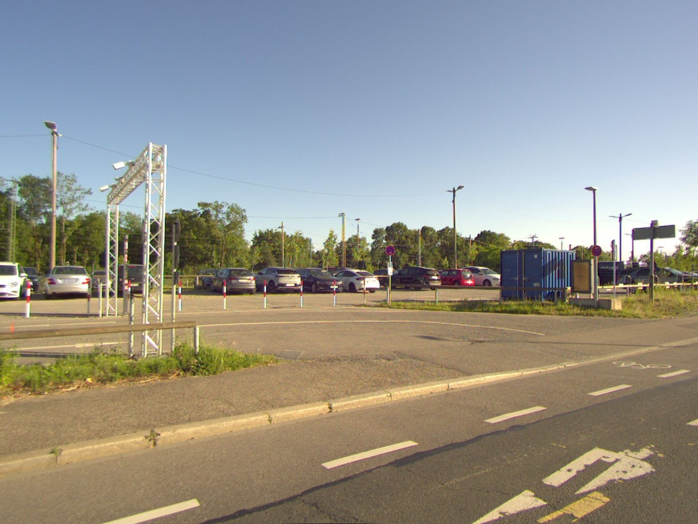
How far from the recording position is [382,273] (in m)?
33.9

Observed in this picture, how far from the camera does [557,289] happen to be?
19195 mm

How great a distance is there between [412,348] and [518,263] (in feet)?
41.9

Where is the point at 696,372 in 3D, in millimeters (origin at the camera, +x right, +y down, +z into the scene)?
(5556, 1693, 7062)

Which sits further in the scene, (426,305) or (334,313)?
(426,305)

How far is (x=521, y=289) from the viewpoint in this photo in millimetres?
19565

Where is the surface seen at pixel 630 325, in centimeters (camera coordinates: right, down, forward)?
(839, 181, 1313)

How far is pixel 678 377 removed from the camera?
22.1 ft

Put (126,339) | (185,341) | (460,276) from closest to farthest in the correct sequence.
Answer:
(185,341) → (126,339) → (460,276)

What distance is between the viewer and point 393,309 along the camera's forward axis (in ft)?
50.4

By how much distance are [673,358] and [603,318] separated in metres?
6.39

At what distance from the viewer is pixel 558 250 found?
19.6 metres

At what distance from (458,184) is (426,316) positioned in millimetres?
26176

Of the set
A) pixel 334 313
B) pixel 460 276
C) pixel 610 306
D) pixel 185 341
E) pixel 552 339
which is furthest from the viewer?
pixel 460 276

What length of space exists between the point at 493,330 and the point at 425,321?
1961 mm

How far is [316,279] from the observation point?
82.8 feet

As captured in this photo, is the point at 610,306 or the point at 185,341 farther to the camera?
the point at 610,306

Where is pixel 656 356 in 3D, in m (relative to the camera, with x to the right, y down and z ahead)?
(6.11, 1.80, 8.77)

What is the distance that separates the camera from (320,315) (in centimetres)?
1321

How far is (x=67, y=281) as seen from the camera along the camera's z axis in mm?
17900

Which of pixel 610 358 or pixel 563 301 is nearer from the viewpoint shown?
pixel 610 358

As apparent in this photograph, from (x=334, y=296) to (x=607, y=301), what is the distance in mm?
11375

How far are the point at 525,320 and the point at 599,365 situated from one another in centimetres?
583
